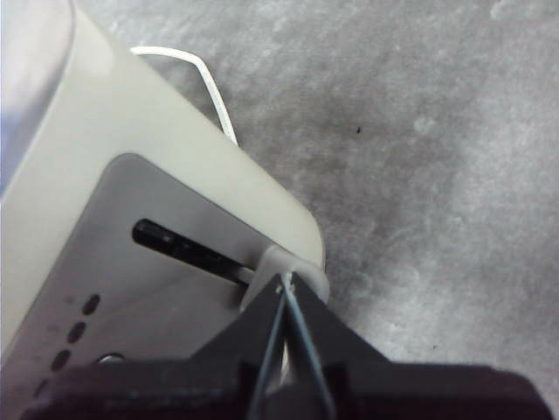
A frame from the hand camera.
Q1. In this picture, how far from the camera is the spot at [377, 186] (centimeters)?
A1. about 23.1 centimeters

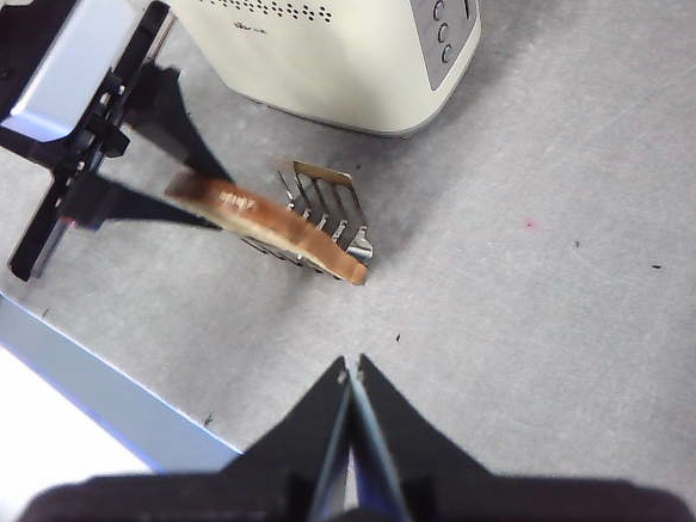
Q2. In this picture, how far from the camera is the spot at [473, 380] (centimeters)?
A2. about 37.5 centimeters

